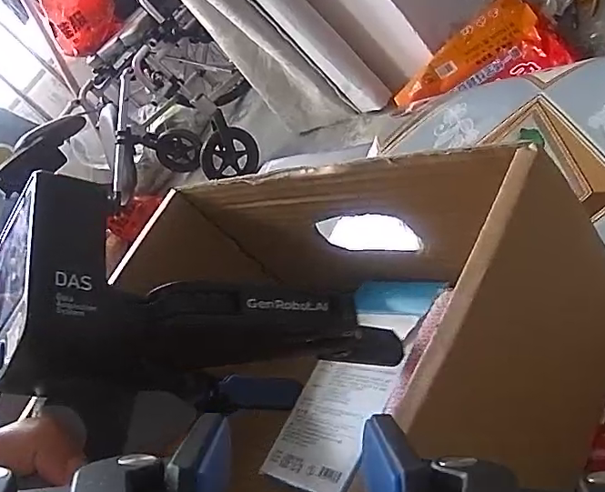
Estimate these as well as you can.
* **the spot at pixel x=1, y=100/the spot at pixel x=196, y=31 farther from lens:** The spot at pixel x=1, y=100.
* **viewer distance to the spot at pixel x=136, y=55:** 2.0 meters.
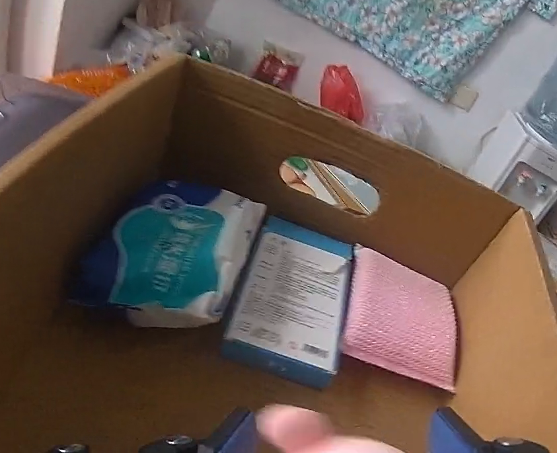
* **the open cardboard box @ x=9, y=275/the spot at pixel x=326, y=63 farther from lens:** The spot at pixel x=326, y=63.
* **viewer distance to the spot at pixel x=201, y=239:** 0.3 meters.
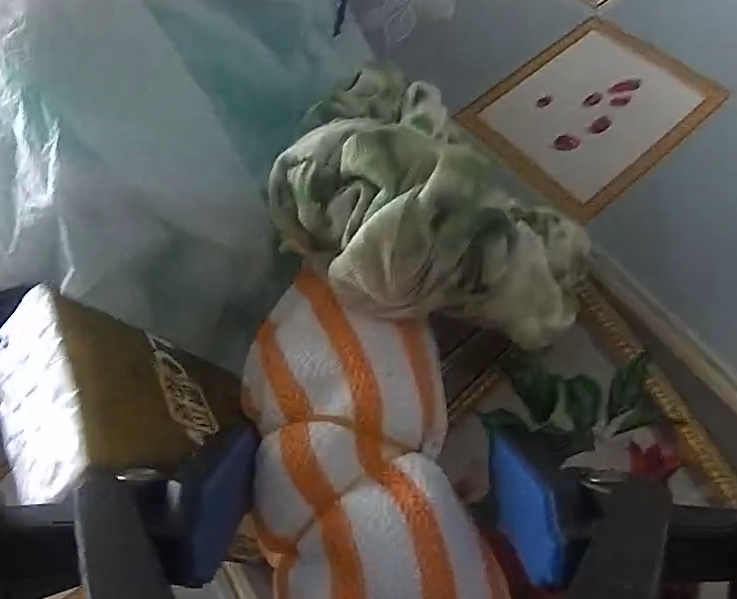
* **the rolled orange-and-white striped towel @ x=358, y=456/the blue patterned sheet @ x=708, y=55 farther from lens:** The blue patterned sheet.
* **viewer distance to the spot at pixel x=98, y=89:** 0.2 meters.
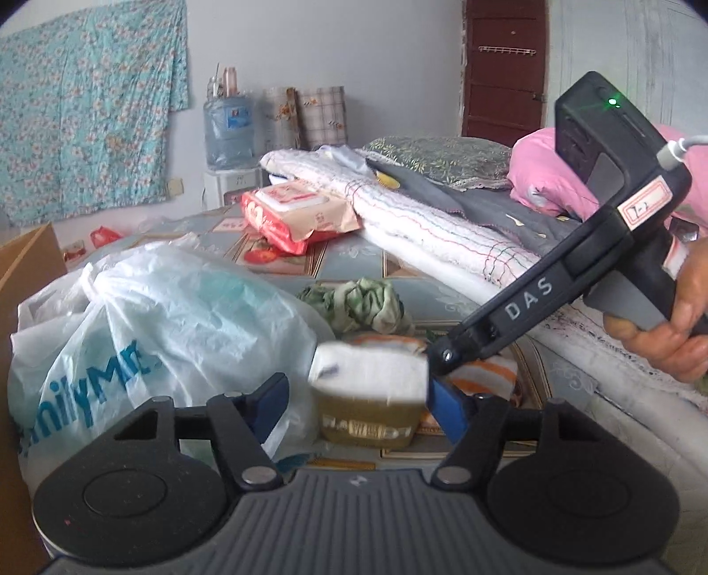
* **the stuffed white plastic bag @ x=168, y=317/the red wipes pack @ x=291, y=212 farther from lens:** The red wipes pack.
* **viewer distance to the spot at pixel x=176, y=81:** 1.2 meters.
